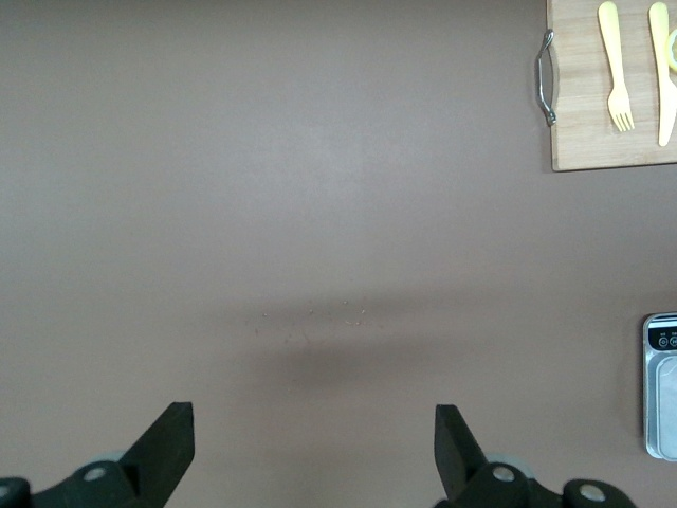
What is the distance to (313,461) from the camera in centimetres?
58.9

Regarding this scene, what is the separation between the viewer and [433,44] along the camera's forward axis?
525 mm

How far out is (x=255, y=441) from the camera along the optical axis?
58.6cm

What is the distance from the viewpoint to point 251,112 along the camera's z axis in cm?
53.5

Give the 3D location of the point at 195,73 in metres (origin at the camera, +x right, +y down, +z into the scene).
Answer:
(-0.191, -0.241, 0.530)

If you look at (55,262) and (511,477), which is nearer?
(511,477)

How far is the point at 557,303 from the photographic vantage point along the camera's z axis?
0.561 metres

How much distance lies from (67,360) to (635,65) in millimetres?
860

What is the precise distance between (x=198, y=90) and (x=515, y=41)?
0.416 metres

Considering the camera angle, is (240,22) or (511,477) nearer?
(511,477)

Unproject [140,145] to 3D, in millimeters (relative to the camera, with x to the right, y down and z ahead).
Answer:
(-267, -150, 540)

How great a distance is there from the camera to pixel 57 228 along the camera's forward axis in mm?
553

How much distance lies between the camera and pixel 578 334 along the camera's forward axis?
566mm

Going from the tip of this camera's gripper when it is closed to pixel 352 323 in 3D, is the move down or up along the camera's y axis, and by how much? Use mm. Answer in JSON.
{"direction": "down", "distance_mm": 27}

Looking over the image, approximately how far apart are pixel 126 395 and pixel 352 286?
358 mm

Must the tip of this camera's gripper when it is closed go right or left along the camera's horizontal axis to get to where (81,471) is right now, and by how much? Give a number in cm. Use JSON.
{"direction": "left", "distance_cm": 5.7}

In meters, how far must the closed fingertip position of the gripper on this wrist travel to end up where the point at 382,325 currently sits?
0.408

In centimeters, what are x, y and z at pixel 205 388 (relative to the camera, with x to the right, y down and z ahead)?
(-19.2, 18.4, 57.8)

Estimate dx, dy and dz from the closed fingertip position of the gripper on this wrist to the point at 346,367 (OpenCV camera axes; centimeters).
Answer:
(1.7, 9.0, 40.8)

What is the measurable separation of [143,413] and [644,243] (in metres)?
0.736

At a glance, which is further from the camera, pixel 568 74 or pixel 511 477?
pixel 568 74

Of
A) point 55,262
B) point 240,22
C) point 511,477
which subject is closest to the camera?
point 511,477

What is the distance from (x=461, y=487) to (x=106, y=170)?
1.909 feet

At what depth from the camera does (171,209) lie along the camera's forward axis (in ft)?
1.801

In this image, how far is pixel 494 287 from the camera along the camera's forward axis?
55.9 cm

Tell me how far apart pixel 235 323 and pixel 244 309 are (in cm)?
2.4

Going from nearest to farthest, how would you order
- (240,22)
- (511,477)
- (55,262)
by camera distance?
(511,477)
(240,22)
(55,262)
